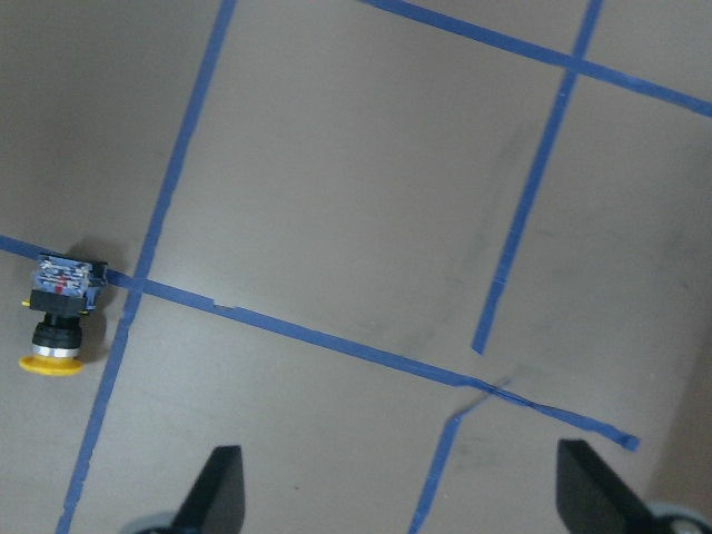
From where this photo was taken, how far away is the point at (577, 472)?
13.1 cm from the camera.

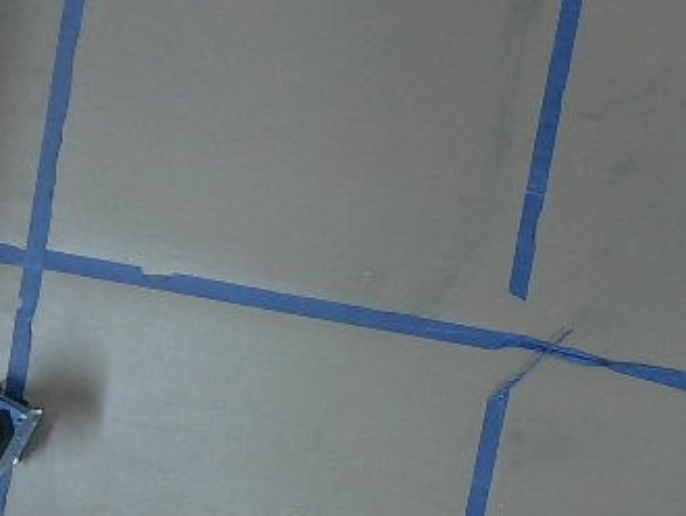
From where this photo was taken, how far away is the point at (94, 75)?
50.4 cm from the camera.

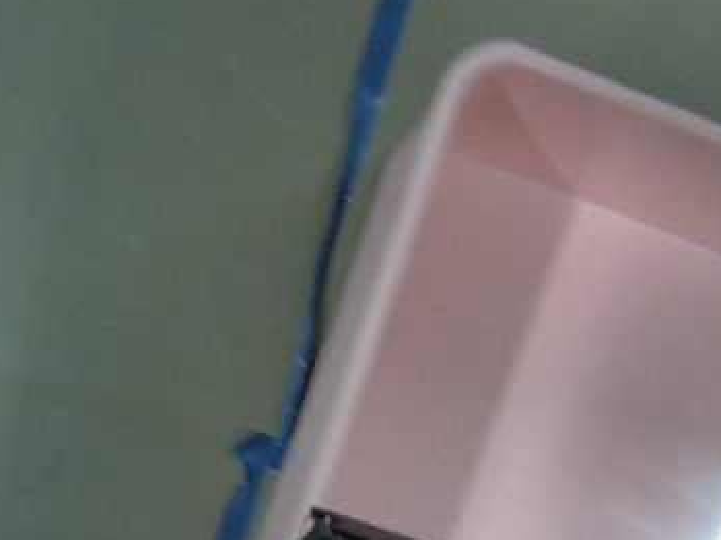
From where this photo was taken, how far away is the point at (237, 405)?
30.5 cm from the camera.

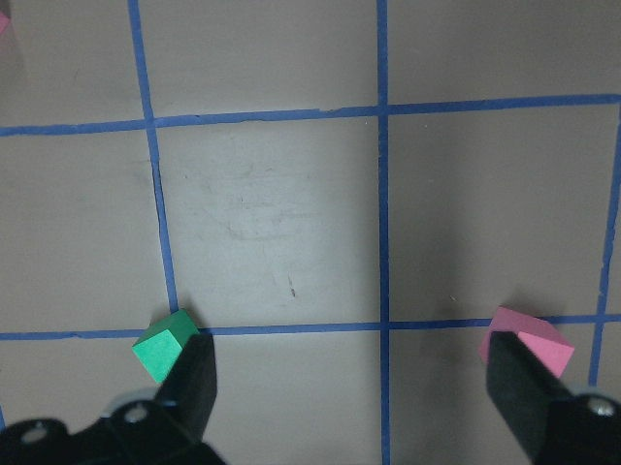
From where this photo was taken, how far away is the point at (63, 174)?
48.5 cm from the camera.

